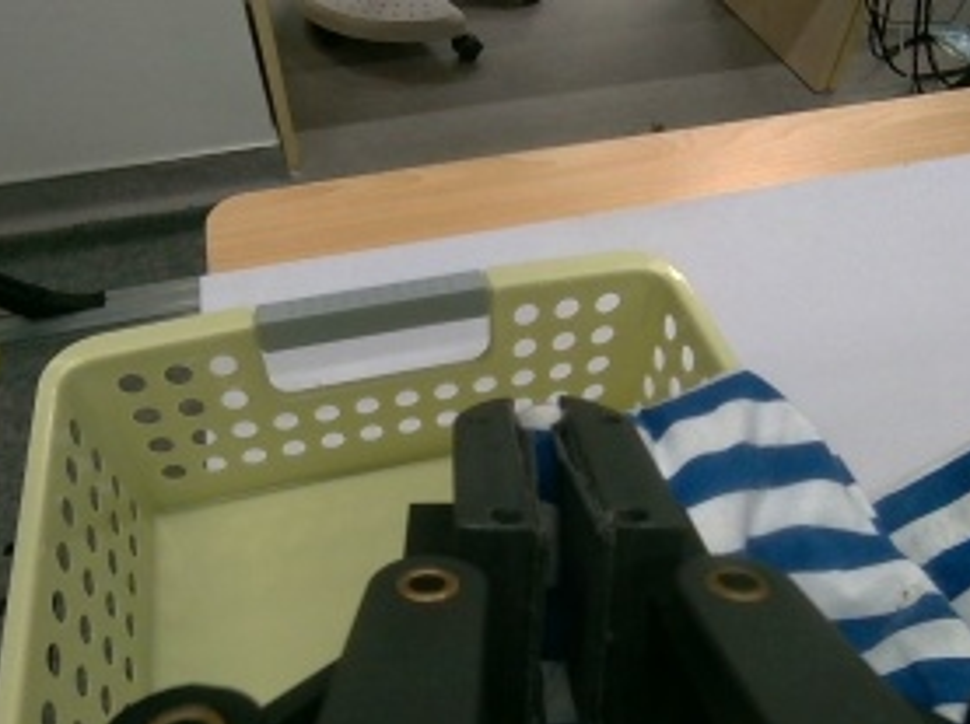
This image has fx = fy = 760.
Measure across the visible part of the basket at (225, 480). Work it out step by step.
Physical size ~ 22.0 cm
Edges: (9, 613), (644, 256)
Apparent size = sqrt((644 - 9)**2 + (613 - 256)**2) = 728 px
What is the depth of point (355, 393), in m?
0.280
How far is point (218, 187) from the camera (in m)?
1.398
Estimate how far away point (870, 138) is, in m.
0.494
